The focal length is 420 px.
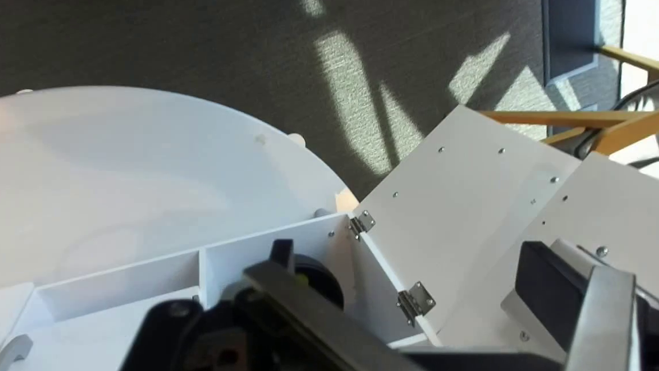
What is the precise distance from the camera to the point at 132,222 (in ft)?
2.142

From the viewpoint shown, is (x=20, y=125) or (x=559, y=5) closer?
(x=20, y=125)

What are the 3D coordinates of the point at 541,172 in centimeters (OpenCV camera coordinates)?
(24.2, -1.5, 48.1)

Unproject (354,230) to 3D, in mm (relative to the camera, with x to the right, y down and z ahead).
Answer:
(40, 72, 671)

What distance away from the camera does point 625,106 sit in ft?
4.192

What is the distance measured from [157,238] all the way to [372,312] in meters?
0.362

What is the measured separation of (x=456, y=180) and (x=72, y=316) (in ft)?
1.954

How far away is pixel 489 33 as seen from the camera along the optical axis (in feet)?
4.717

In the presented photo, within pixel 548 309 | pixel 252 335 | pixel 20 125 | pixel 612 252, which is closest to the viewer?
pixel 252 335

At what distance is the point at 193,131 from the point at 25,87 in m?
0.845

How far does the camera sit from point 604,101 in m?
1.681

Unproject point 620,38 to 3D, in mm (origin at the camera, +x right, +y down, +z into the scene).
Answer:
(1072, -543, 1568)

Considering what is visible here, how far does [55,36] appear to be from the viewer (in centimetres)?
113.3

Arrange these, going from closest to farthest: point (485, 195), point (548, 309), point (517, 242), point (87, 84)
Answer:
1. point (548, 309)
2. point (517, 242)
3. point (485, 195)
4. point (87, 84)

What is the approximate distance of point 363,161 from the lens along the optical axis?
1.527 metres

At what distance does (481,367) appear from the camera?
8.8 centimetres

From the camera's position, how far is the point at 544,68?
5.081 feet

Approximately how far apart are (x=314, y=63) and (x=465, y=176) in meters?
0.886

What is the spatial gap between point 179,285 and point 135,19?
2.782 feet

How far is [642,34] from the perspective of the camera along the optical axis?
159.1 centimetres

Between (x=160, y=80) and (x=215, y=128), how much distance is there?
0.713 meters

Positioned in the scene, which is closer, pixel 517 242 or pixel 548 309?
pixel 548 309

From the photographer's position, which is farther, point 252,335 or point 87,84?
point 87,84
